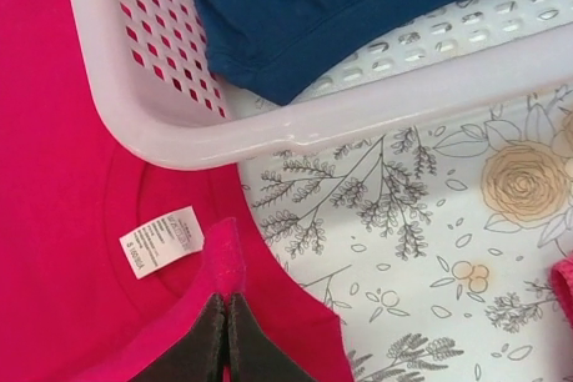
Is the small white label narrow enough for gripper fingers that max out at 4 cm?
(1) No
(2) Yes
2
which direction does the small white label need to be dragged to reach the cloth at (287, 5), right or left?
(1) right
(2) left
1
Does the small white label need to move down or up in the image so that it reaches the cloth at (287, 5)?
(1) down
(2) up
2
